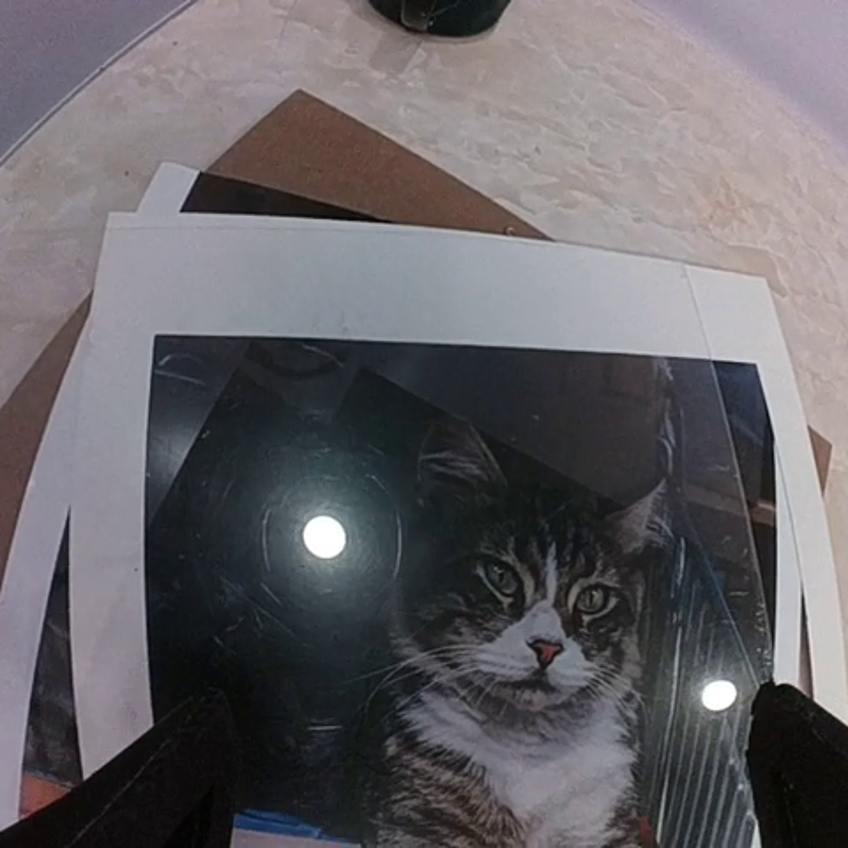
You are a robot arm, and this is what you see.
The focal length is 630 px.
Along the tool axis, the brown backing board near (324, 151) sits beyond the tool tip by 198 millimeters.
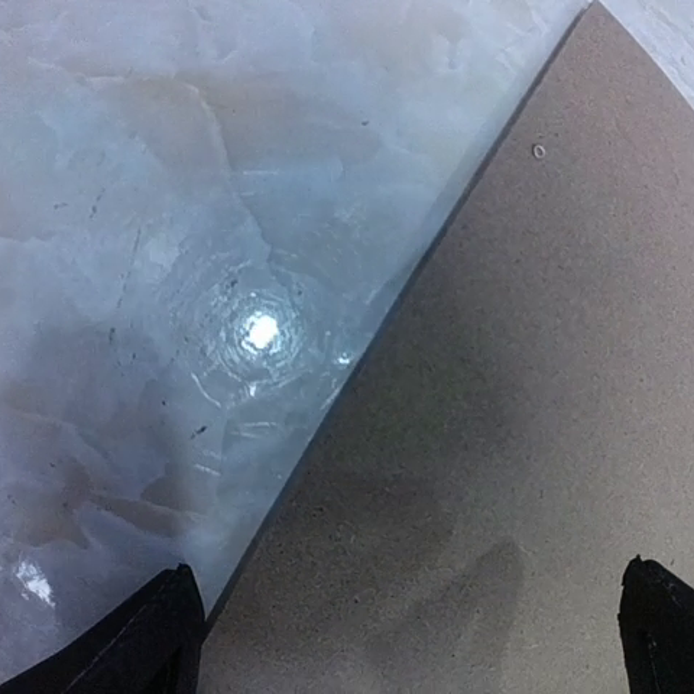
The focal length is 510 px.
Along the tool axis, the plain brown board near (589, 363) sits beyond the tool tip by 64 millimeters.
